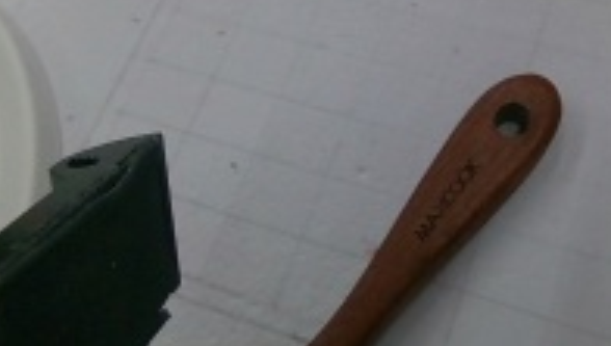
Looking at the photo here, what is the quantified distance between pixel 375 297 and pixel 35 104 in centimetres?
12.3

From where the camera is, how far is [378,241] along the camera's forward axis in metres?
0.189

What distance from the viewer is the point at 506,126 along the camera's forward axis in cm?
18.9

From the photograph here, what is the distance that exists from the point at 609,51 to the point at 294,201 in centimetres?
10.4

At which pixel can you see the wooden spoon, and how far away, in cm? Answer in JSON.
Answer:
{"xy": [360, 316], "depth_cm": 17.2}

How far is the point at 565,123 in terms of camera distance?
18.7 centimetres

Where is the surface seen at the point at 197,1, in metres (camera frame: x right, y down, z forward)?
(-0.035, -0.058, 0.233)

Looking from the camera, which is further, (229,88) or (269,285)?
(229,88)

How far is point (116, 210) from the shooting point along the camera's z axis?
85mm

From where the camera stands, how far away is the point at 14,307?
0.068m

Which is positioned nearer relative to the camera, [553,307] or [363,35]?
[553,307]

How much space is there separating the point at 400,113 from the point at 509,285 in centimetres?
5.9

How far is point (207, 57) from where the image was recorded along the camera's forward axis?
224 millimetres

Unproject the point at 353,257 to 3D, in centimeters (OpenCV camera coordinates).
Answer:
(1.4, 2.3, 19.0)

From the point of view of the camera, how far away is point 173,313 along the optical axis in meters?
0.197

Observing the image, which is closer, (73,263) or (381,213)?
(73,263)

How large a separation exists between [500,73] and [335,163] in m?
0.057

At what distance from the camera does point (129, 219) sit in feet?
0.288
